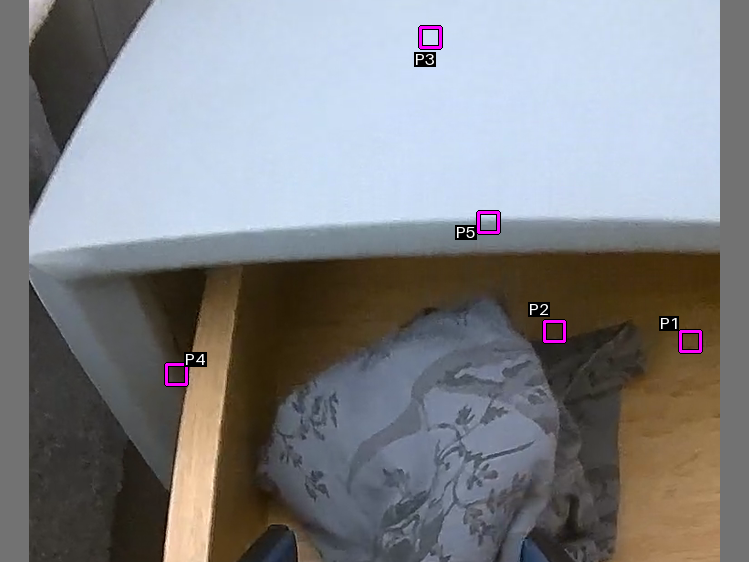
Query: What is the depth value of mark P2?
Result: 29.7 cm
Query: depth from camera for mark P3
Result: 23.4 cm
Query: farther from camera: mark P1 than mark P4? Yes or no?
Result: yes
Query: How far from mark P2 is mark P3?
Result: 13.9 cm
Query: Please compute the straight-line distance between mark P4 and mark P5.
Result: 11.6 cm
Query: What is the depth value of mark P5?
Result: 17.4 cm
